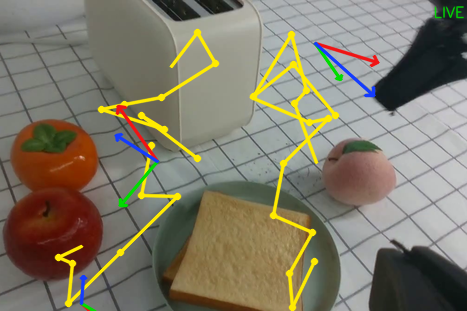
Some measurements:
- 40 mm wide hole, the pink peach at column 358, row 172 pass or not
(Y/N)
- N
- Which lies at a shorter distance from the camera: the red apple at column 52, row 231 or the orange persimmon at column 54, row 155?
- The red apple
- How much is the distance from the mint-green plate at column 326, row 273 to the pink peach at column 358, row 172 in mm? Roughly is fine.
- Around 109 mm
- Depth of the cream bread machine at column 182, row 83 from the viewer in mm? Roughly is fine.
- Around 413 mm
